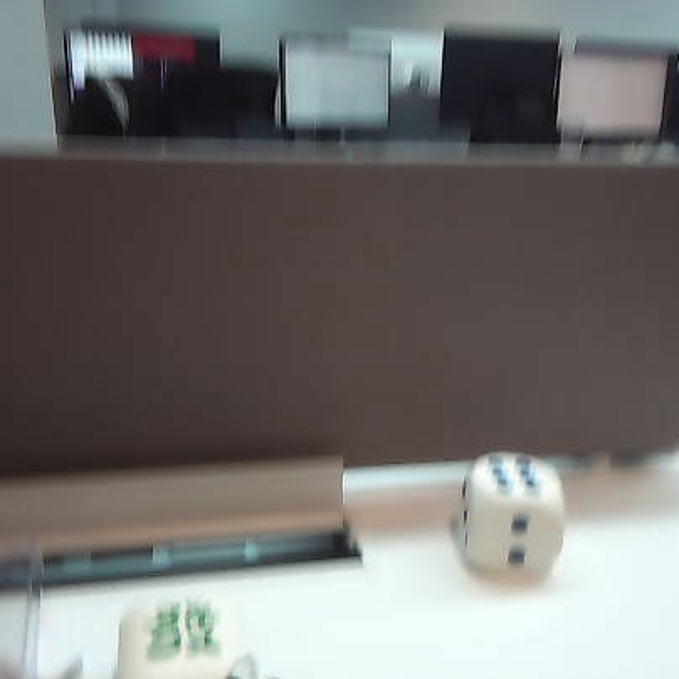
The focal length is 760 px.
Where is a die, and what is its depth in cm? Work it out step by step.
Position in the image: (508, 520)
Endpoints: (507, 570), (515, 454)
Size in pixels = sqrt((515 - 507)^2 + (570 - 454)^2) = 116 px
Physical size: about 11.0 cm
Depth = focal length * physical size / size in pixels = 760 * 11.0 / 116 = 72.1 cm
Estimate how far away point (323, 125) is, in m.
3.510
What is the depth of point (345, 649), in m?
0.601
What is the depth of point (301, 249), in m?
0.699
